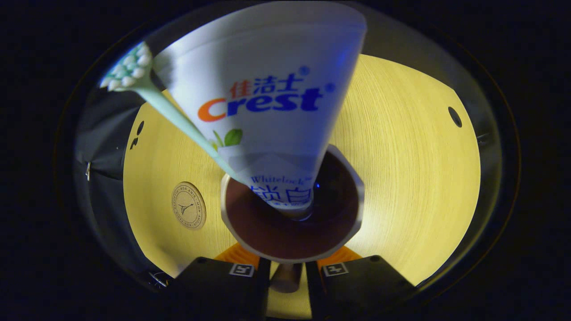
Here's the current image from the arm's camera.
The depth at the spot at (385, 249) is 5.2 inches.
The spot at (376, 251) appears at a camera distance of 5.4 inches.
The spot at (185, 178) appears at a camera distance of 7.7 inches.
The image puts the spot at (364, 170) at a depth of 6.1 inches.
Measured from the camera, the spot at (337, 266) is 2.4 inches away.
